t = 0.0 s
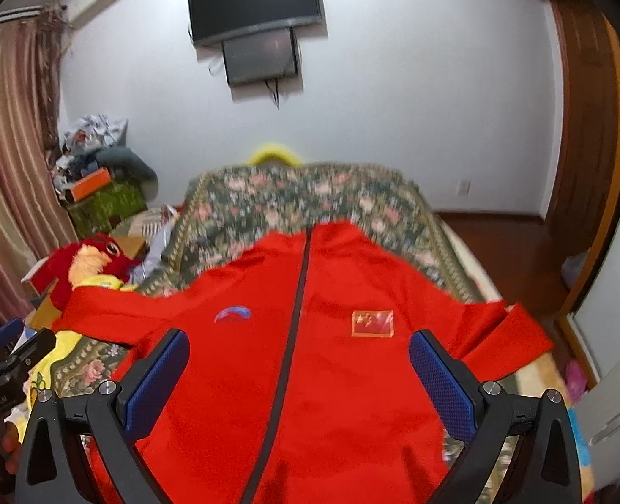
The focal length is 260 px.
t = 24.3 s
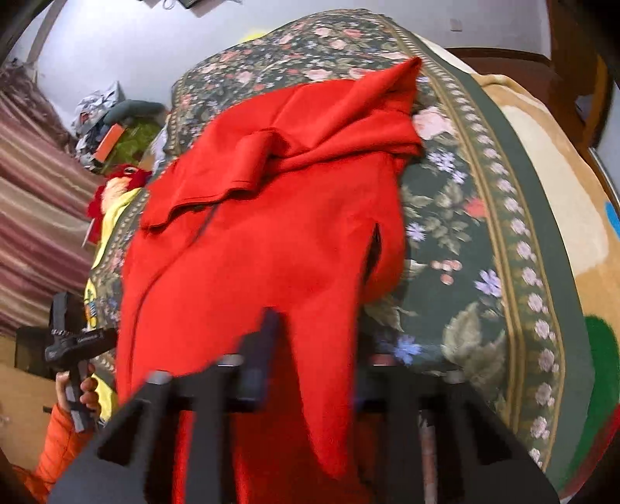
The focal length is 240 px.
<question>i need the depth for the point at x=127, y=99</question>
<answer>approx. 1.11 meters</answer>
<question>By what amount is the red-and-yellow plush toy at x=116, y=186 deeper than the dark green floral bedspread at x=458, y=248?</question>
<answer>approx. 0.48 meters</answer>
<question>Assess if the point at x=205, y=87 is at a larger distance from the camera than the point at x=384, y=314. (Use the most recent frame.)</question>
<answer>yep</answer>
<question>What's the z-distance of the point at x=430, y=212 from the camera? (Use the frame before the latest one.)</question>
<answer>approx. 0.68 meters</answer>
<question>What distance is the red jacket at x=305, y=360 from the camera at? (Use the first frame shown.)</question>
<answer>approx. 0.31 meters</answer>
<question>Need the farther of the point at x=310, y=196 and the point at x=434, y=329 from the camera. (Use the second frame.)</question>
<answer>the point at x=310, y=196</answer>
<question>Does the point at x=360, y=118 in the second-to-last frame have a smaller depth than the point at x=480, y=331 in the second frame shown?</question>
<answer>nope</answer>
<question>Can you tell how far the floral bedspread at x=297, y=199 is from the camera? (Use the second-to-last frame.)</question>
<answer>approx. 0.74 meters</answer>
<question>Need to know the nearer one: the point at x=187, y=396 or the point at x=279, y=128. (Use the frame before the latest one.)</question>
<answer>the point at x=187, y=396</answer>
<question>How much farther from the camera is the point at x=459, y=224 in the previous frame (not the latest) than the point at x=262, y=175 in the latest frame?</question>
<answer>1.41 meters</answer>
